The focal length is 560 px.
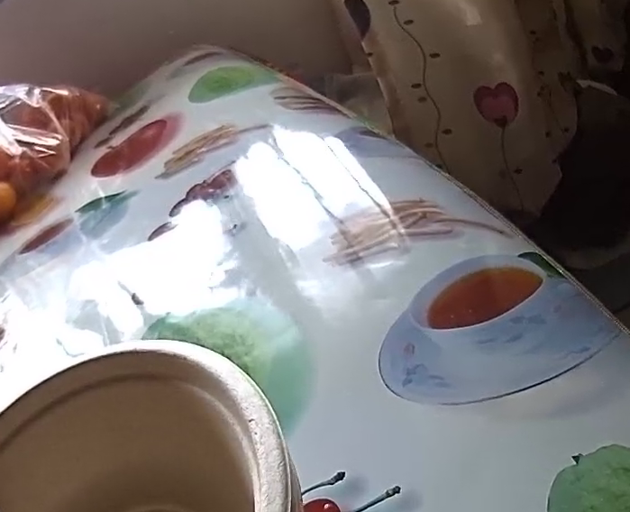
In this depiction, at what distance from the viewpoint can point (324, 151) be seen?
33.4 cm

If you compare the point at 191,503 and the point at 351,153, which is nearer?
the point at 191,503

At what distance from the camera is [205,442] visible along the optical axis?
147 mm

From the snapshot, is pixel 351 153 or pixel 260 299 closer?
pixel 260 299

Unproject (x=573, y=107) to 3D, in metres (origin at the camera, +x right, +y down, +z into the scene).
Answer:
(0.270, -0.170, 0.530)

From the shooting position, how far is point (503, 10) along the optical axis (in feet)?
1.437

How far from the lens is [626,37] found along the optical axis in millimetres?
728

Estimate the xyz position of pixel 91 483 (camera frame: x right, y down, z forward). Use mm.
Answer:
(-74, 73, 161)

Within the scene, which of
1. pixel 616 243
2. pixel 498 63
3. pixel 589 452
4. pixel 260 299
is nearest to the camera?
pixel 589 452

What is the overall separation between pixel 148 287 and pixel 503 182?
13.78 inches

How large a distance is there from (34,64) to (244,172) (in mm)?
471

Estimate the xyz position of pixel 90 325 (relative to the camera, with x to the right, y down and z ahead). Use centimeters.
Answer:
(-12.2, 3.5, 28.5)

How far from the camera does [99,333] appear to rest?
277 millimetres

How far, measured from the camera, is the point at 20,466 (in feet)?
0.514

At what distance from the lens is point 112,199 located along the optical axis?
1.333 feet

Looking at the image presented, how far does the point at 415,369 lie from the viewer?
0.194 meters

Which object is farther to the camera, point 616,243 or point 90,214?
point 616,243

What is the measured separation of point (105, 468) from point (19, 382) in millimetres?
142

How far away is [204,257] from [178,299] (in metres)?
0.031

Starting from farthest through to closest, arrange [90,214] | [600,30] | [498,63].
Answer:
[600,30] → [498,63] → [90,214]

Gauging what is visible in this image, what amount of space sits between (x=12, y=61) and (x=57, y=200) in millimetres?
317

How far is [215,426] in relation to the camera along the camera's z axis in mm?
142

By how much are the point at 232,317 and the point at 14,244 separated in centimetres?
27.3
